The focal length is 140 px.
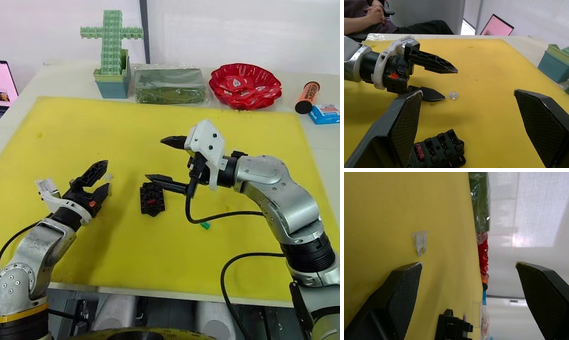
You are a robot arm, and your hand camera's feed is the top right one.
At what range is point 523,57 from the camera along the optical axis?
0.50 m

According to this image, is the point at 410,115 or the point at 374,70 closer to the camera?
the point at 410,115

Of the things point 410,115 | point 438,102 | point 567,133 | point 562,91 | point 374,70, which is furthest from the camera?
point 562,91

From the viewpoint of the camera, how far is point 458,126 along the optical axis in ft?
0.76

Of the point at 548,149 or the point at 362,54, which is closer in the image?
the point at 548,149

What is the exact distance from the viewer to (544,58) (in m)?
0.47

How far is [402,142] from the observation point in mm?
67

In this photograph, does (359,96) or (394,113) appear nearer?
(394,113)

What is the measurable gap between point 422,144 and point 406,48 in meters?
0.14

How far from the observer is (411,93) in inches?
3.49

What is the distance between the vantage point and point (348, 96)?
0.24 m

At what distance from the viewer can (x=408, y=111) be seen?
75mm

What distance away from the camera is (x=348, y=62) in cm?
19.9

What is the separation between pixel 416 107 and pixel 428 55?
0.14 metres

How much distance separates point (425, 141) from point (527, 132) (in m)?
0.13

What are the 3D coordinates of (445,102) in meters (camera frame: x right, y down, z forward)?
(-0.022, 0.039, 0.269)

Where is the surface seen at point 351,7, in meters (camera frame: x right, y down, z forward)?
(-0.665, -0.478, 0.858)

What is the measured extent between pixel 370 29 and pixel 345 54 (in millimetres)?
810

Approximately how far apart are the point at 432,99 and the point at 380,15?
0.86 m

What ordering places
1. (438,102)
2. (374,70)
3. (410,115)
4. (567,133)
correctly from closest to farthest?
(567,133)
(410,115)
(374,70)
(438,102)

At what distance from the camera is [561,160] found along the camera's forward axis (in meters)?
0.06

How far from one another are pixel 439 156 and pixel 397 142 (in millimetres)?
122

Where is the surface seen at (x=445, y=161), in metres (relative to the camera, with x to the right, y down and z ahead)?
(-0.013, 0.097, 0.168)
